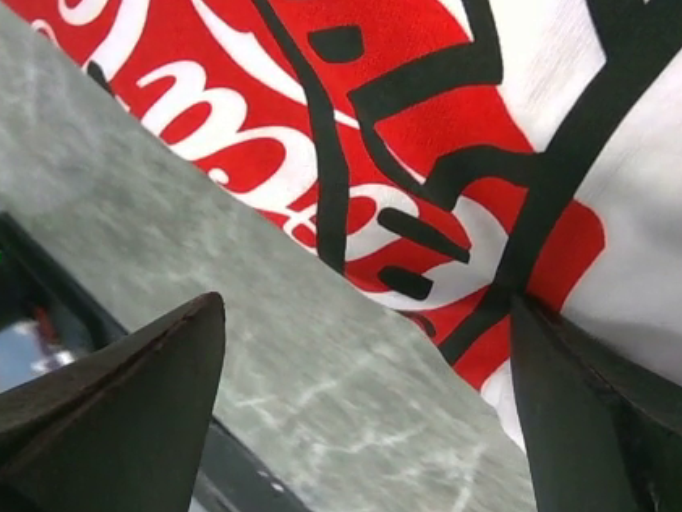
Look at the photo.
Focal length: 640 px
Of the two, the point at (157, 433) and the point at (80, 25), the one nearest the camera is the point at (157, 433).
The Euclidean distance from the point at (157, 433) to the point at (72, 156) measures 24.5cm.
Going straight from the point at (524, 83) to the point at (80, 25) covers 12.7cm.
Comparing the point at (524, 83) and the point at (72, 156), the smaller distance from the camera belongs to the point at (524, 83).
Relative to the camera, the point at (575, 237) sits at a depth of 11.5cm.
